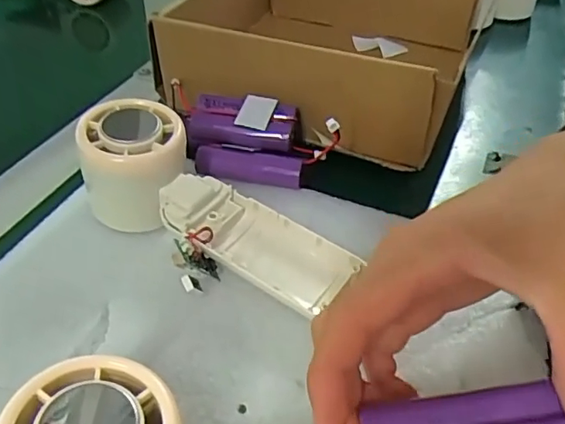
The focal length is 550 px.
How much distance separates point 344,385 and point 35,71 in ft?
2.02

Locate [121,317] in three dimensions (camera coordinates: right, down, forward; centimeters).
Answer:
(-7.8, 5.1, 26.9)

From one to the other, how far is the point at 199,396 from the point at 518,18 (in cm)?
51.6

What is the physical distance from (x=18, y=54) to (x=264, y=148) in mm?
444

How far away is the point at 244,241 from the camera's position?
0.30 meters

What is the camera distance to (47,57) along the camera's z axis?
25.40 inches

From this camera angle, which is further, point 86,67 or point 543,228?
point 86,67

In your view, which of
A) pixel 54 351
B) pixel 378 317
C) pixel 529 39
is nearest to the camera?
pixel 378 317

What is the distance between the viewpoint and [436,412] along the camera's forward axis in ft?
0.61

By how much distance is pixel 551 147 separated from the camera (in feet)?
0.74

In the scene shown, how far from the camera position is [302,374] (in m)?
0.25

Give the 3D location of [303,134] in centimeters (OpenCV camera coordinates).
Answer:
(1.4, -5.3, 37.4)

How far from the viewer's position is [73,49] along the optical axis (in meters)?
0.63

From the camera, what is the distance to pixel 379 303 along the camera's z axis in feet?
0.57

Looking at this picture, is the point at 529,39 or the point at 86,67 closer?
the point at 529,39

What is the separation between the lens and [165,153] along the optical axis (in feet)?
0.94

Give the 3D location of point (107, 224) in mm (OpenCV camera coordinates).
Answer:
(-97, 7, 309)

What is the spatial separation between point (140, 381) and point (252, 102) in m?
0.22

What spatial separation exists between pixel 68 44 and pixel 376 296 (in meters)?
0.57

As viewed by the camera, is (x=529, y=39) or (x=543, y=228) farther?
(x=529, y=39)

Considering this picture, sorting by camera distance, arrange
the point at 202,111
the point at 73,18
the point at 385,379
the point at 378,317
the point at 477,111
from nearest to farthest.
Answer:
the point at 378,317 → the point at 385,379 → the point at 202,111 → the point at 477,111 → the point at 73,18

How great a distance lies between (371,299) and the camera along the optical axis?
17.6 cm

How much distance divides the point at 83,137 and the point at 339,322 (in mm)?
173
